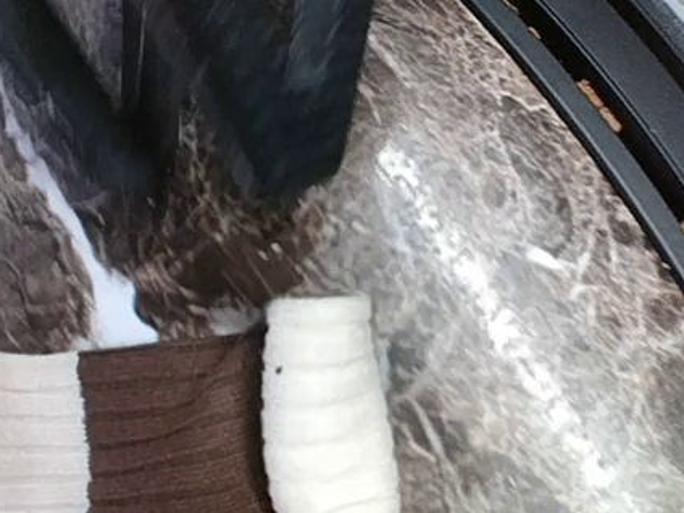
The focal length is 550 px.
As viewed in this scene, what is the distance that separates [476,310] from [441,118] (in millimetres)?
45

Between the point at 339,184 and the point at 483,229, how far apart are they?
33 millimetres

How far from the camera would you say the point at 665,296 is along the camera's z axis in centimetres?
11.5

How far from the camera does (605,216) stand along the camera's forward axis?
0.390 feet

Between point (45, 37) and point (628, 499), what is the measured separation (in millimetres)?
150

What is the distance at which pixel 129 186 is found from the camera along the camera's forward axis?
0.103 metres

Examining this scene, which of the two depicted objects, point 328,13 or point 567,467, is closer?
point 328,13

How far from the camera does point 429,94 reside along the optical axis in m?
0.126

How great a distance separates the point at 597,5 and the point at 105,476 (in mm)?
171

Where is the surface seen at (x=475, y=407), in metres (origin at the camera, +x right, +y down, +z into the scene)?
(0.027, 0.031, 0.109)

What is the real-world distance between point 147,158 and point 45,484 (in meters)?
0.073

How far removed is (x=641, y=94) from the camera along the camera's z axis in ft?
0.418

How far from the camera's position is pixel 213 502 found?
9.8 centimetres

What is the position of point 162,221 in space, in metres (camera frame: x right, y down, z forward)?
(-0.040, -0.008, 0.118)

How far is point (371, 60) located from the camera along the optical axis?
0.421ft

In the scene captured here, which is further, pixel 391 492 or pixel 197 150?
pixel 197 150

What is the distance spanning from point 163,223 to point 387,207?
0.162ft

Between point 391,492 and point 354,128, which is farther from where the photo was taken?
point 354,128

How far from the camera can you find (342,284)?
115 mm

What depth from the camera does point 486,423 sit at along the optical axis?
4.25 inches

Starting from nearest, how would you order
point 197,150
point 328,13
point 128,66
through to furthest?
point 328,13 < point 128,66 < point 197,150

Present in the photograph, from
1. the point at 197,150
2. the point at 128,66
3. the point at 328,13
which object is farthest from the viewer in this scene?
the point at 197,150

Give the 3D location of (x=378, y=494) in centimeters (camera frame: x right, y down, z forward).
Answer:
(0.6, 4.0, 8.7)
